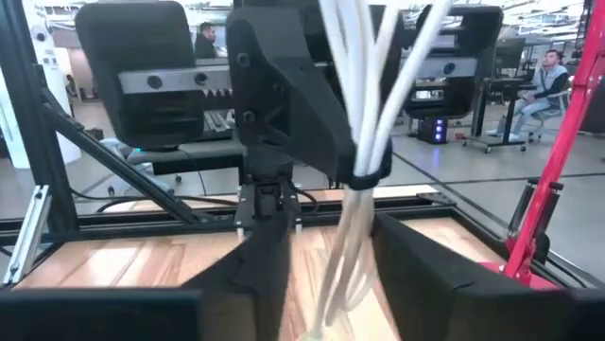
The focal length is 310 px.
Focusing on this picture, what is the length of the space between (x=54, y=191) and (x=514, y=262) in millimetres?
669

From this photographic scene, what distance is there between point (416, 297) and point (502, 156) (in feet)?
16.165

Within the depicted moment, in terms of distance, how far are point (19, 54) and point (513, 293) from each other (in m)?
0.621

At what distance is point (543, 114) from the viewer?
4.757 meters

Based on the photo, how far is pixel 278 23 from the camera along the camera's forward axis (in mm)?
119

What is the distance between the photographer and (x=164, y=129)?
155mm

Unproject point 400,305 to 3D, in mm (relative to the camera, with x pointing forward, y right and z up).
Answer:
(84, 27, -36)

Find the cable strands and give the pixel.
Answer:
(364, 113)

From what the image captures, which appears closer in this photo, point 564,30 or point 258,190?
point 258,190

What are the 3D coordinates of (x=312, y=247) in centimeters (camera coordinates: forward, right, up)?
(51.5, 1.6, -12.3)

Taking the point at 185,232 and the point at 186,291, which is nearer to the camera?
the point at 186,291

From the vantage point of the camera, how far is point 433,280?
66mm

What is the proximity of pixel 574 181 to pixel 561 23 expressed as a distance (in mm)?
2582

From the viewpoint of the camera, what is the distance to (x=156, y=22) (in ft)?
0.445

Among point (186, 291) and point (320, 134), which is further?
point (320, 134)

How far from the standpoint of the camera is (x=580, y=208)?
268.0 cm

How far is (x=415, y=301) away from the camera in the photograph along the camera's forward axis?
0.075 metres

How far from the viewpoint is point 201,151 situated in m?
0.879
